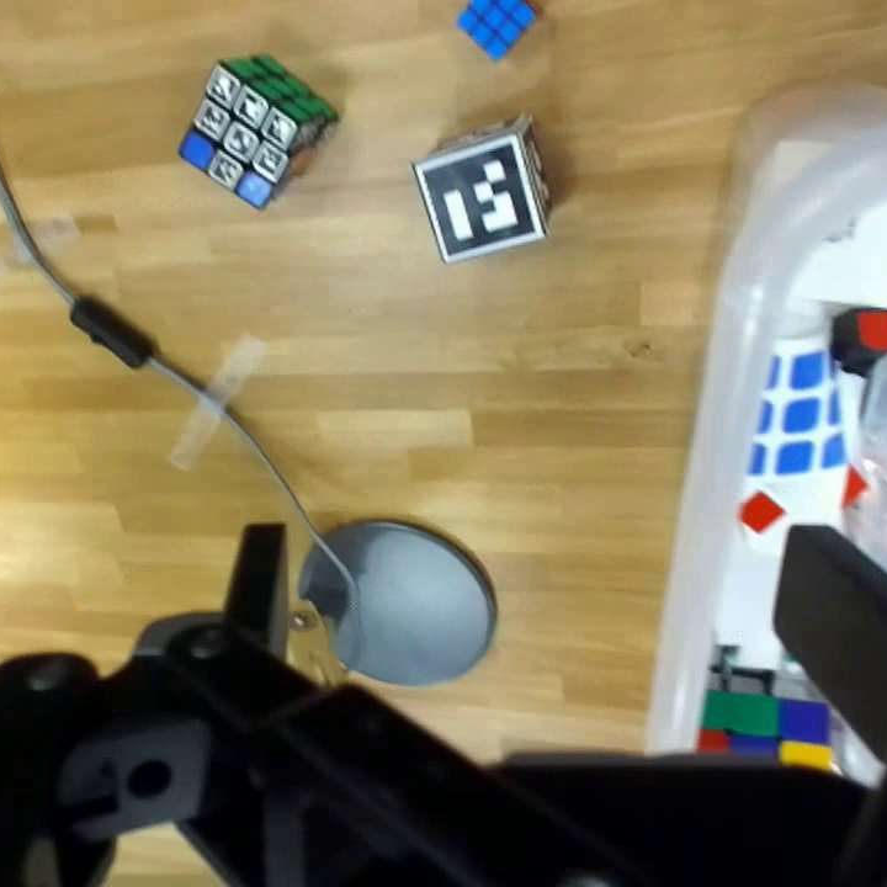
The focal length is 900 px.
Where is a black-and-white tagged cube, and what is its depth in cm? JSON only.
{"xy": [481, 174], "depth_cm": 46.3}
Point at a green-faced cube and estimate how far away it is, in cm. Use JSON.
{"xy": [261, 127], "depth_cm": 47.5}
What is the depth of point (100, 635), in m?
0.774
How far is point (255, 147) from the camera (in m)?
0.481
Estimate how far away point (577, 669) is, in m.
0.658
